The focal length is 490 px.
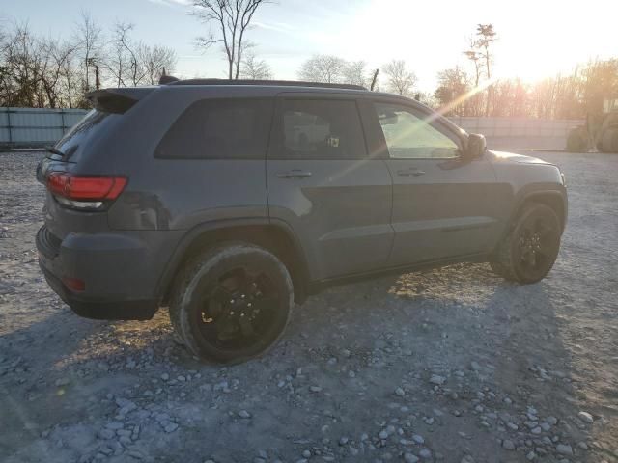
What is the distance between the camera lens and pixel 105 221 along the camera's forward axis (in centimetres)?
266

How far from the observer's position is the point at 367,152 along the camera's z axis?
3.55 metres

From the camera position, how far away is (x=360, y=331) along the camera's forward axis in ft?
12.1

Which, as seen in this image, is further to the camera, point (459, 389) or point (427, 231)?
point (427, 231)

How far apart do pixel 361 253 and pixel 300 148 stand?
0.87 m

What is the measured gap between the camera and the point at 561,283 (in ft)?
15.8

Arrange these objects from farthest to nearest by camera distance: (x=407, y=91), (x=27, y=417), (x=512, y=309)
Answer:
(x=407, y=91)
(x=512, y=309)
(x=27, y=417)

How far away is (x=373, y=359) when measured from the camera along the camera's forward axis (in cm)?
328

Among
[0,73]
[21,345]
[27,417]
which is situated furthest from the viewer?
[0,73]

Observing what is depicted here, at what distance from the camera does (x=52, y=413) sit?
103 inches

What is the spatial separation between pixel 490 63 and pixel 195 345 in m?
56.9

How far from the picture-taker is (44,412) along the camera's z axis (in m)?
2.63

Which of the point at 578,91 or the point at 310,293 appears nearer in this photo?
the point at 310,293

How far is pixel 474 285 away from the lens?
466 cm

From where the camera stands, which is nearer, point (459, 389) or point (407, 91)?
point (459, 389)

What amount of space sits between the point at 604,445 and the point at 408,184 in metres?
2.01

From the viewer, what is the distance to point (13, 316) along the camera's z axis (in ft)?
12.4

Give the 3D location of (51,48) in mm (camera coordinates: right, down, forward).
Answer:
(-16624, -11821, 31578)

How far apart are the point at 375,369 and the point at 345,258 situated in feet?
2.58

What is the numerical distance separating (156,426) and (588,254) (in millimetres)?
5373

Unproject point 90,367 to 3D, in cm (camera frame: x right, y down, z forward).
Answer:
(-138, 86, 309)

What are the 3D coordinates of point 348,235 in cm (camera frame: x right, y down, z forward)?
(27, 3, 342)

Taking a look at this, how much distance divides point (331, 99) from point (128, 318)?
2.00m
